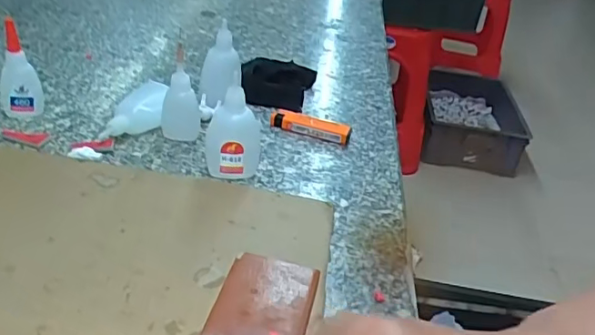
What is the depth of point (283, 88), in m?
0.60
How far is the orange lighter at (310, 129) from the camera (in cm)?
54.0
